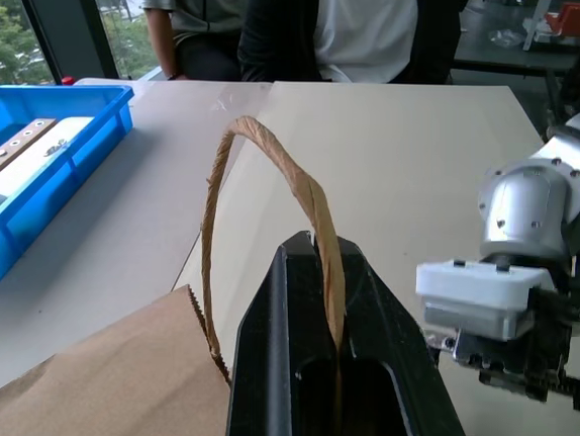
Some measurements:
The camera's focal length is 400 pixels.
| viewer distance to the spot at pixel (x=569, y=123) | 24.7cm |
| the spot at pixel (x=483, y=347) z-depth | 18.5cm |
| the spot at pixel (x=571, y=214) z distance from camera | 21.4cm |
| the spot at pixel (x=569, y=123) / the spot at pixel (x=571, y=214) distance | 6.9cm |
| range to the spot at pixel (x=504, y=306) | 16.7cm |
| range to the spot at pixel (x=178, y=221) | 42.2cm |
